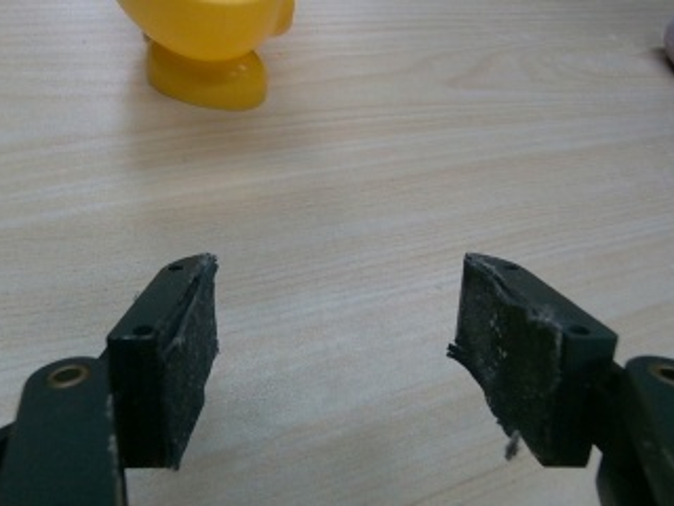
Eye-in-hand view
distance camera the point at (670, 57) 323 millimetres
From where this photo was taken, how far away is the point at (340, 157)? 188 millimetres
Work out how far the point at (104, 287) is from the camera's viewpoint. 129 millimetres
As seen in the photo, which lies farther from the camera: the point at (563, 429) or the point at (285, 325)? the point at (285, 325)
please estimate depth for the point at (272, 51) 220 millimetres
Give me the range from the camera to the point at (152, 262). 138 millimetres
